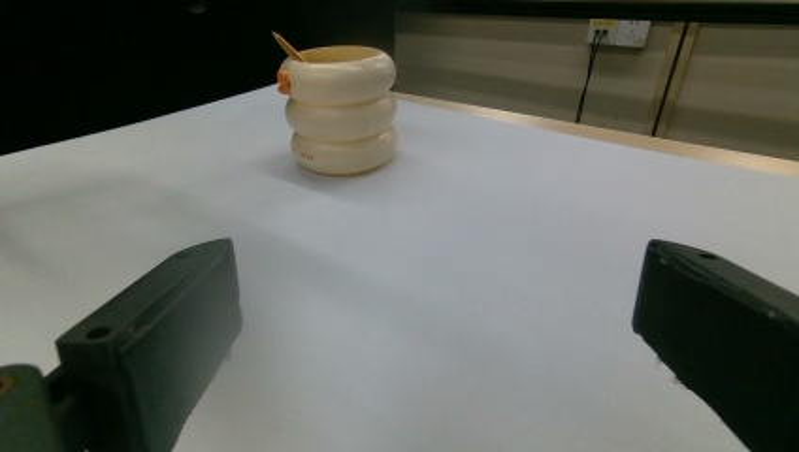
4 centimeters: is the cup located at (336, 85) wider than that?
yes
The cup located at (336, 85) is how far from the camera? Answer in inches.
~12.9 inches
